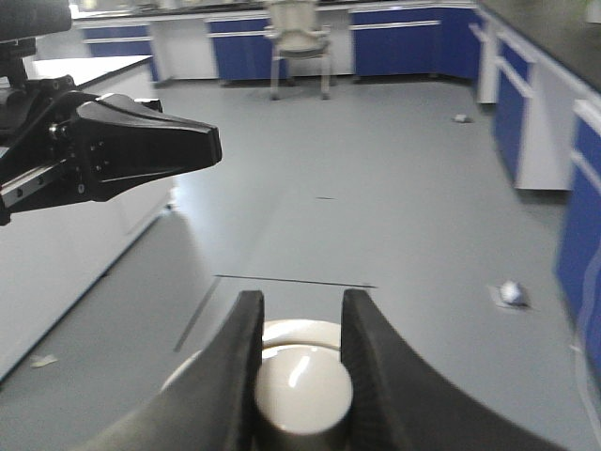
The photo places the knob @ (303,389) at a depth of 0.3 feet.
In this image, the depth of the spot at (222,189) is roughly 7.9 feet.
With the spot at (301,300) set to zero depth, the spot at (269,164) sits at 4.0 feet.
Looking through the camera, the spot at (130,295) is about 5.9 feet away.
From the spot at (130,295) to the spot at (146,321) it is 0.6 feet.
In this photo, of the spot at (416,403) and the spot at (293,313), the one closer to the camera is the spot at (416,403).
The scene depth at the spot at (146,321) is 5.4 feet.
